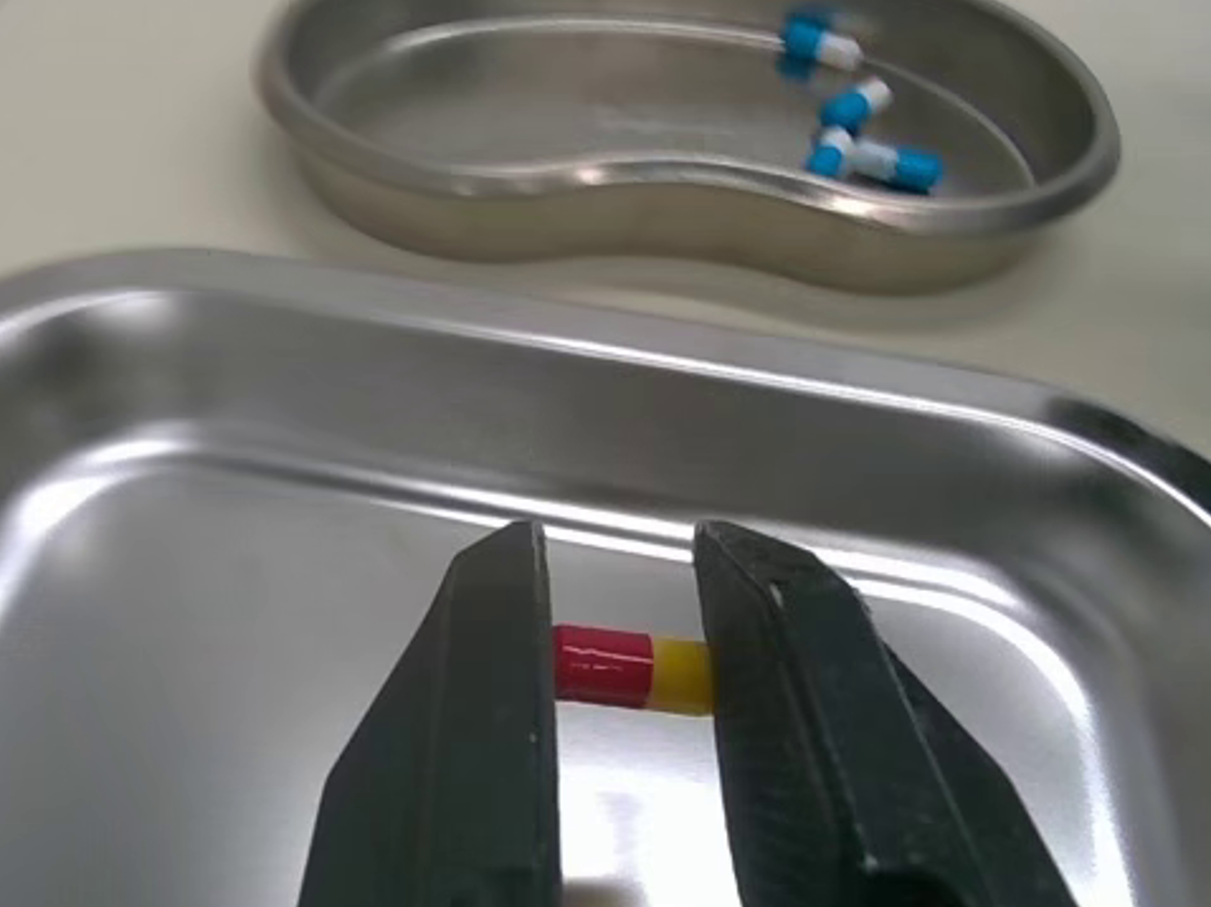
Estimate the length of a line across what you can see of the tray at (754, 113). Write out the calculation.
Physical size ≈ 17.2 cm
Opposite edges: (256, 72), (1115, 143)
Size in pixels = √((1115 − 256)² + (143 − 72)²) = 862 px
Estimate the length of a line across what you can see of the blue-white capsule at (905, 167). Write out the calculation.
Physical size ≈ 2.1 cm
Opposite edges: (846, 153), (940, 176)
Size in pixels = √((940 − 846)² + (176 − 153)²) = 97 px
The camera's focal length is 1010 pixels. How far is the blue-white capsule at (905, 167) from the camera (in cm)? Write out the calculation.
Depth = focal length × physical size / size in pixels = 1010 × 2.1 / 97 = 21.9 cm
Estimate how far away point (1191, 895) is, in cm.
12.2
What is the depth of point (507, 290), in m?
0.20
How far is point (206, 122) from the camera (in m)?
0.23
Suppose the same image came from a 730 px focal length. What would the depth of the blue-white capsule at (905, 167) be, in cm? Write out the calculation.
Depth = focal length × physical size / size in pixels = 730 × 2.1 / 97 = 15.8 cm
